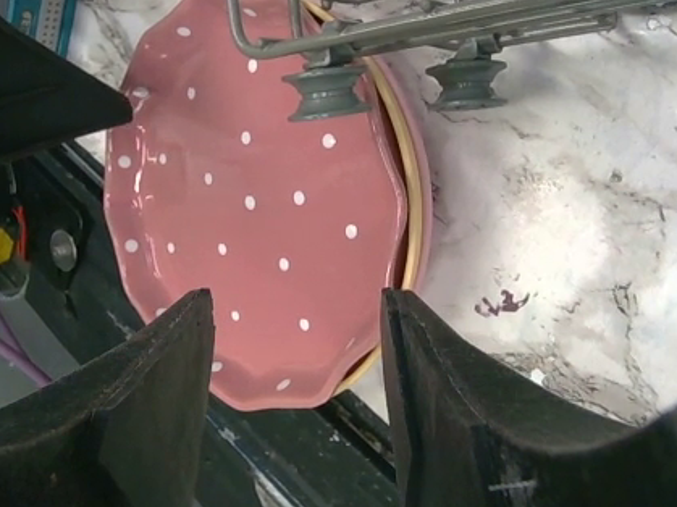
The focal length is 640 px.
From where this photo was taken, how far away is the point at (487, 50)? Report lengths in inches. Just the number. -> 9.0
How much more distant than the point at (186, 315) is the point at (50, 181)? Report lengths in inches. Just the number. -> 12.5
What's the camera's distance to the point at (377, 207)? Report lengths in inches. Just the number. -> 10.1
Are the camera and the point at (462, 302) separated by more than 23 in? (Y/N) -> N.
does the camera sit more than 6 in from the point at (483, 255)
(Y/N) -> Y.
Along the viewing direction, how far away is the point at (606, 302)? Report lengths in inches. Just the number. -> 9.9
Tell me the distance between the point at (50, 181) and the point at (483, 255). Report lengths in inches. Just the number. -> 12.5
